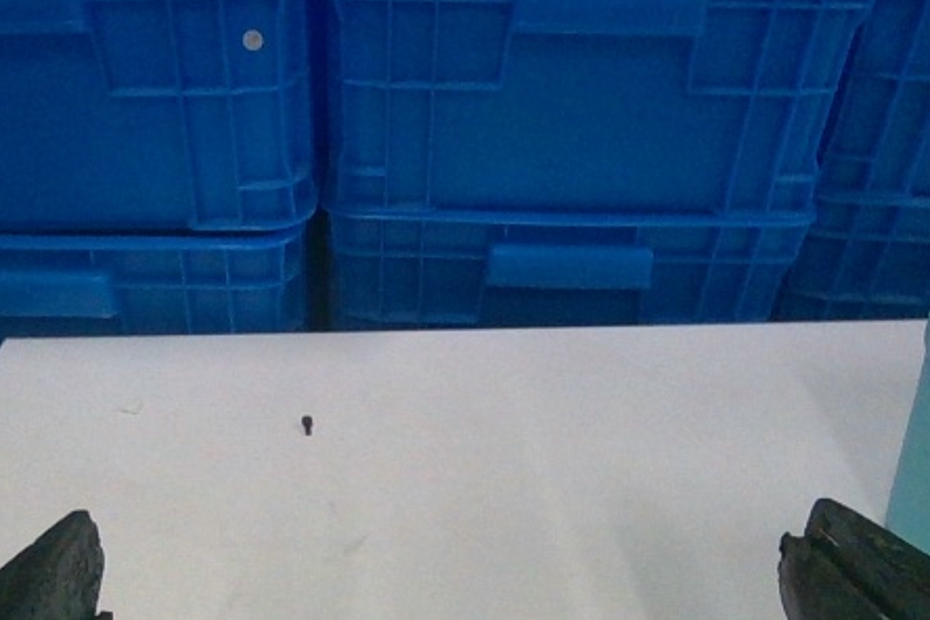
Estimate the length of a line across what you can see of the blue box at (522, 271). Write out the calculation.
Actual size: about 29.0 cm
Opposite edges: (333, 270), (781, 274)
Apparent size = sqrt((781 - 333)^2 + (274 - 270)^2) = 448 px
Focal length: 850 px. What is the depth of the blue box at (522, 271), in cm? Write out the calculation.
Depth = focal length * actual size / apparent size = 850 * 29.0 / 448 = 55.0 cm
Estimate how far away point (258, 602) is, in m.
0.33
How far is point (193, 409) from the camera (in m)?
0.44
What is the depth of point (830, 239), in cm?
57.4
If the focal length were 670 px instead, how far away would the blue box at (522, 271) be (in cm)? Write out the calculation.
Depth = focal length * actual size / apparent size = 670 * 29.0 / 448 = 43.4 cm
